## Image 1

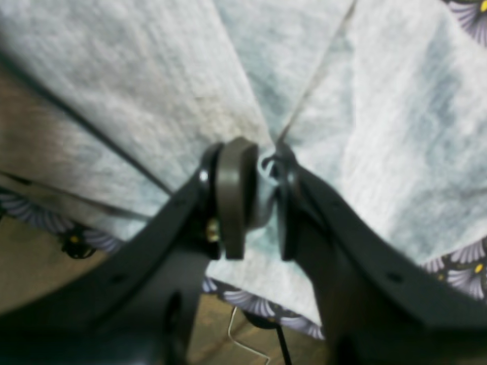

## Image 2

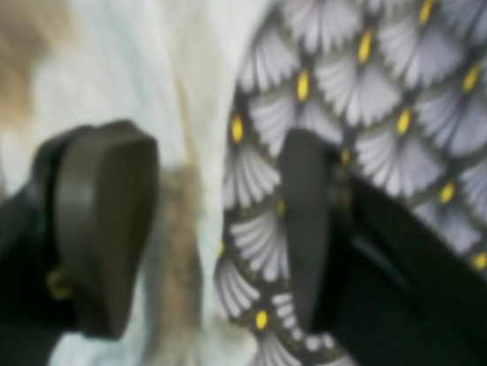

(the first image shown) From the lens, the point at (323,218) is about 7.6 centimeters away.
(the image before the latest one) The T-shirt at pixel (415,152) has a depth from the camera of 13.5 centimeters.
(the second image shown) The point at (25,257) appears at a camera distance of 7.8 centimeters.
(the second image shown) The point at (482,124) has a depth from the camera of 19.1 centimeters.
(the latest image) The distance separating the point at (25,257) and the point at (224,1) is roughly 12.4 centimeters.
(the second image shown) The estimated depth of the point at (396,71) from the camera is 18.6 centimeters.
